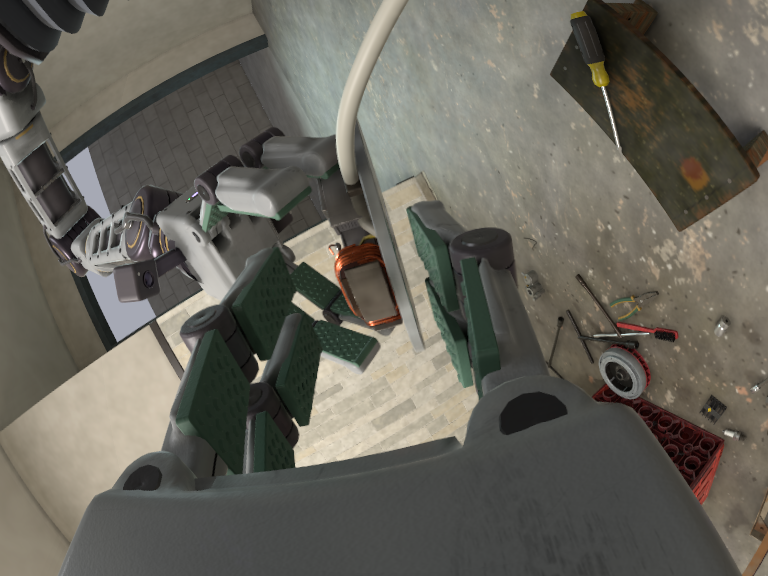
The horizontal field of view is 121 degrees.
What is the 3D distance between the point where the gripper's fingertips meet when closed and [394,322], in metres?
0.059

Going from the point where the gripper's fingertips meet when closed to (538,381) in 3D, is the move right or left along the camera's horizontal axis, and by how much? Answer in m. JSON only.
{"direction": "right", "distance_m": 0.028}

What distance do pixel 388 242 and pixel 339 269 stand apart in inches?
1.25

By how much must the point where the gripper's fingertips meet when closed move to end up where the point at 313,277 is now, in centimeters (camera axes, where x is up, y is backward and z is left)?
(1.3, -12.1, 4.1)

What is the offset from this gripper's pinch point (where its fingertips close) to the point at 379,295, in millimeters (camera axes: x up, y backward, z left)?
(3, -26, -6)

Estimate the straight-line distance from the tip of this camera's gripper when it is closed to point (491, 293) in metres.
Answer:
0.070

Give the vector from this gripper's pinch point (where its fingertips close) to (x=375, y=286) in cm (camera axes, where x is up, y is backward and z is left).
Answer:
(0.7, -2.3, -0.5)

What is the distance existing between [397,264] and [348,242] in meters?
0.043

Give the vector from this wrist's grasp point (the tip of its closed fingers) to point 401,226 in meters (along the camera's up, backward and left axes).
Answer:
(0.255, -1.330, -0.079)

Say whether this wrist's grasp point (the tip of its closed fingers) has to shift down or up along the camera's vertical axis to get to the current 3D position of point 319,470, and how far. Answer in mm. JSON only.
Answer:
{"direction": "down", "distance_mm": 18}

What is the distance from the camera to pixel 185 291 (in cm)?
426.2

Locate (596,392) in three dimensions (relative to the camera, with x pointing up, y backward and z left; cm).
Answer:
(-30.8, -91.5, -62.6)

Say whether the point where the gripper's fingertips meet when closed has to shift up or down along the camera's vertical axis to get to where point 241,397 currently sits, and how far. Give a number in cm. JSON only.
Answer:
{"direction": "down", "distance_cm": 2.1}

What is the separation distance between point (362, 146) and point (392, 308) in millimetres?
71

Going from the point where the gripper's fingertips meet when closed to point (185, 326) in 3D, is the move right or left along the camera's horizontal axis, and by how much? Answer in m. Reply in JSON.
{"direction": "left", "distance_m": 0.046}

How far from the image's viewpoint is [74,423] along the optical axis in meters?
1.145

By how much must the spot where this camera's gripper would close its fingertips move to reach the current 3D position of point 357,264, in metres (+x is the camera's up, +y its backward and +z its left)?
(0.016, -0.020, 0.003)

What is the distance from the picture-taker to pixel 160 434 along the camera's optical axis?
49.30 inches

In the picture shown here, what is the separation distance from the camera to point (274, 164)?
159 millimetres

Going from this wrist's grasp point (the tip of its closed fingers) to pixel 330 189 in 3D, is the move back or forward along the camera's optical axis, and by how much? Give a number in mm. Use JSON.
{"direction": "forward", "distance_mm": 19}
